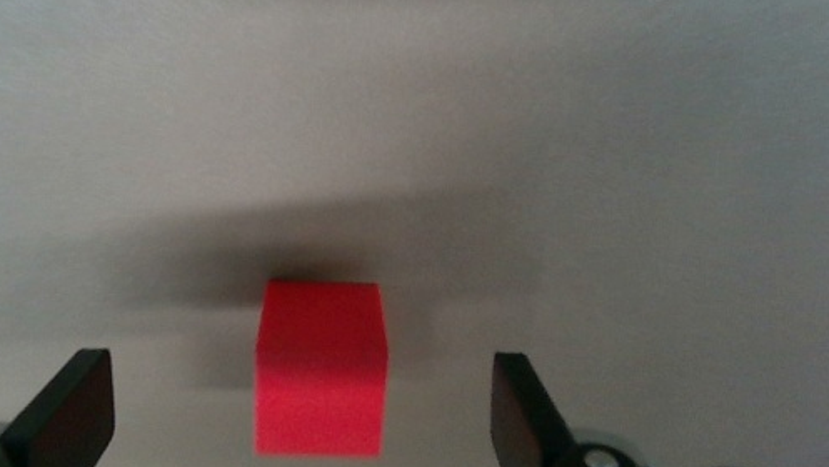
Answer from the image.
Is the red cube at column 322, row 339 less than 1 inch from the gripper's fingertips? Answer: yes
